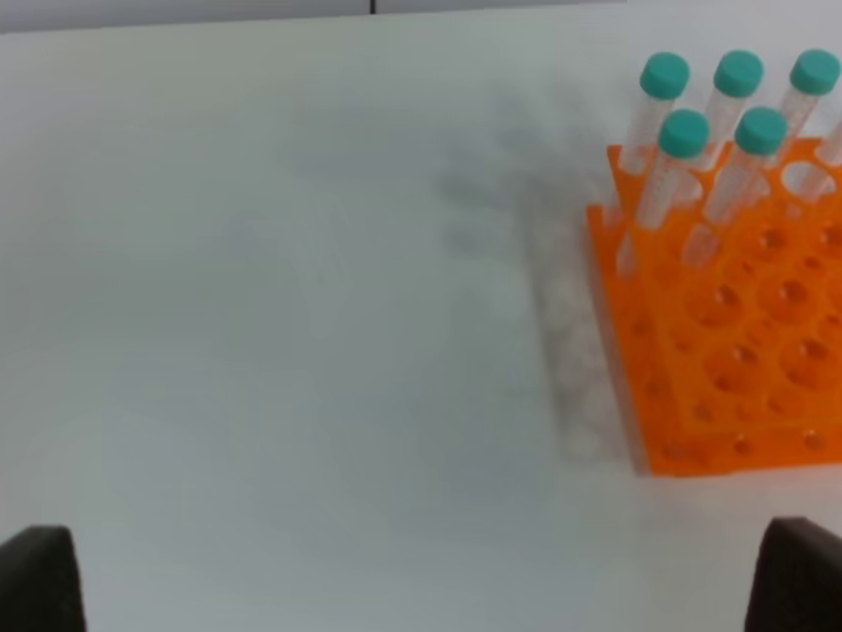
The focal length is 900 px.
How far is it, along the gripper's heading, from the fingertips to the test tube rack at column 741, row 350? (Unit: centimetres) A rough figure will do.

29 centimetres along the approach axis.

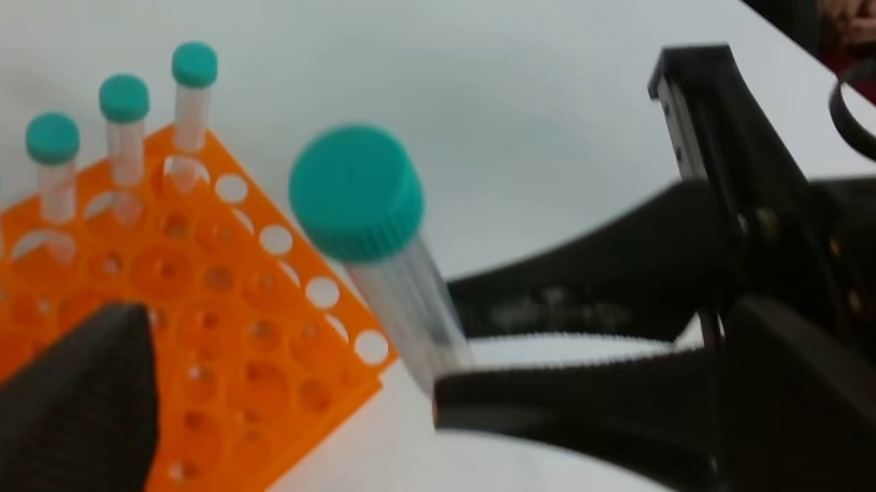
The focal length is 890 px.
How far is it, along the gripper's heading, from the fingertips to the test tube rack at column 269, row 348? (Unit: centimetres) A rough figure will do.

24 centimetres along the approach axis.

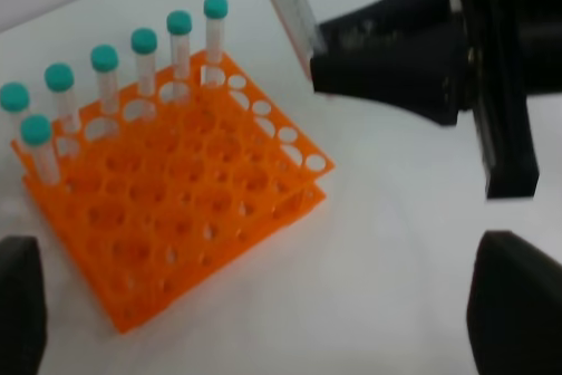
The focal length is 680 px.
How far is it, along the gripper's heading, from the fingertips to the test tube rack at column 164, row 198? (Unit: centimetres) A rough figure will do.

36 centimetres along the approach axis.

